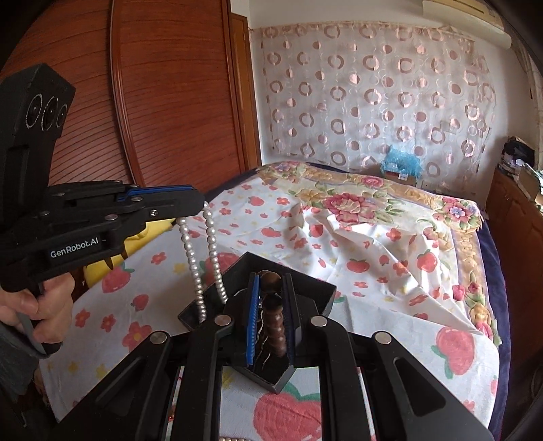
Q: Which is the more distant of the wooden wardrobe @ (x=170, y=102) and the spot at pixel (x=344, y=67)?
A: spot at pixel (x=344, y=67)
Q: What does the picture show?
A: A hand-held black gripper dangles a strand of beads over a black box on a strawberry-print bed in a bedroom.
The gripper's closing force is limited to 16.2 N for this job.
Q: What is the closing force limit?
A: The closing force limit is 16.2 N.
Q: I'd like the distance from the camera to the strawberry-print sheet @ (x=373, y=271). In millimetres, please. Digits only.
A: 591
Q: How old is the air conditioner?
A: Can't tell from the photo.
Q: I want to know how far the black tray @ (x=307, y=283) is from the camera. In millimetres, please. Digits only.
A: 227
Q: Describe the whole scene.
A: A black gripper holds a string of pale beads above a black box on a bed covered in strawberry-print fabric, with more beads inside the box. Behind the bed is a window with a patterned sheer curtain, and tall brown wooden doors stand on the left. A hand grips a black handle at the left edge, and part of an air conditioner shows at the top right.
